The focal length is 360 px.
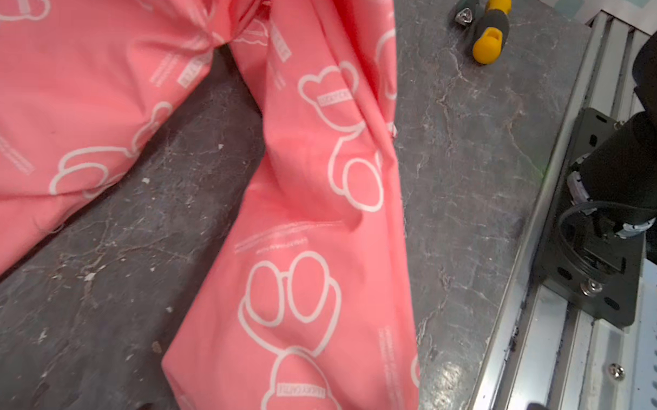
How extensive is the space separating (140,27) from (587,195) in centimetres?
31.3

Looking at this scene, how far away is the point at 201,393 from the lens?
0.471 feet

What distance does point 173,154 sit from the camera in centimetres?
24.7

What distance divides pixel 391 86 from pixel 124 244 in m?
0.169

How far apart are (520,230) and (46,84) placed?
0.308 metres

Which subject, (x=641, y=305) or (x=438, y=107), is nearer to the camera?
(x=641, y=305)

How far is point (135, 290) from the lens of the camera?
19.9cm

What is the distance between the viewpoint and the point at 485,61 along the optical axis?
0.354 meters

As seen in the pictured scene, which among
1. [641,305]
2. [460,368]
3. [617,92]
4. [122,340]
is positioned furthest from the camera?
[617,92]

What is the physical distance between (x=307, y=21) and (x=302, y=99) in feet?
0.116

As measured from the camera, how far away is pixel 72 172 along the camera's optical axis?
0.193 metres

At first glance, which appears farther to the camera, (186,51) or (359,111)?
(186,51)

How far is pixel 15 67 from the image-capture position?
0.191 m

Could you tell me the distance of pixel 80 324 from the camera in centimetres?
18.6

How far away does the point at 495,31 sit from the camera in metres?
0.345

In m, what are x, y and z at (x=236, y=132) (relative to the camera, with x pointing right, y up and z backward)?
(-0.066, 0.049, -0.267)

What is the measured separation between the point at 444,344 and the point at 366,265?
10.5cm

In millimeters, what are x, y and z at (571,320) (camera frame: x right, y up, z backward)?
(163, -73, -236)

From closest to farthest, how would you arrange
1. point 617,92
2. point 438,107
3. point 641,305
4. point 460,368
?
point 460,368 < point 641,305 < point 438,107 < point 617,92

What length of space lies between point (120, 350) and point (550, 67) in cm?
44.8

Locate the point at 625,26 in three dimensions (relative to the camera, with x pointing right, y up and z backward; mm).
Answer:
(376, 210, -460)

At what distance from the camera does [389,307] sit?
0.141 meters

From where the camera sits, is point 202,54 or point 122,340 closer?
point 122,340
